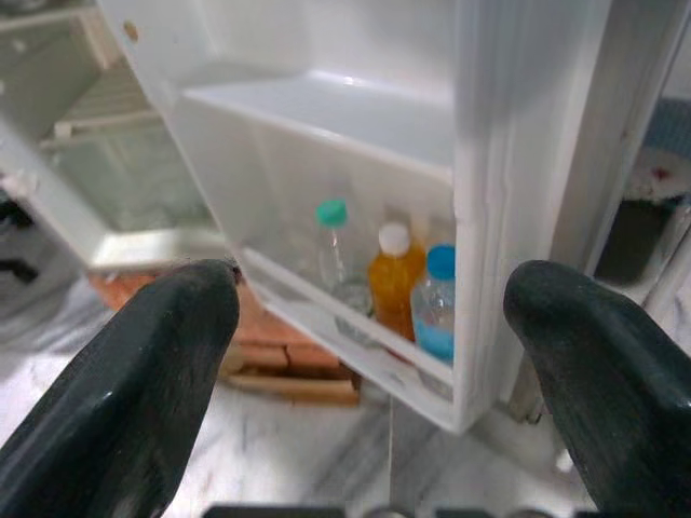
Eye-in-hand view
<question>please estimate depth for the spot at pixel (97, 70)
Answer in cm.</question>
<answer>88.9</answer>
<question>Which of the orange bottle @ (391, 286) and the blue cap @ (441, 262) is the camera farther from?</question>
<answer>orange bottle</answer>
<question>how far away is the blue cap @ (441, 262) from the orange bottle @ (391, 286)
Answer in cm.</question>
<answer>8.7</answer>
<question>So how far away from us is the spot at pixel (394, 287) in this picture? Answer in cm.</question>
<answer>44.4</answer>
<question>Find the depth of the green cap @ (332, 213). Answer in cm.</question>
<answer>43.5</answer>
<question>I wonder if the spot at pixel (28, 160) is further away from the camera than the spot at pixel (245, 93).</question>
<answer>yes</answer>
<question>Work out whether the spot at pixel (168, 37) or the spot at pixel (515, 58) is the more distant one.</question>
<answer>spot at pixel (168, 37)</answer>
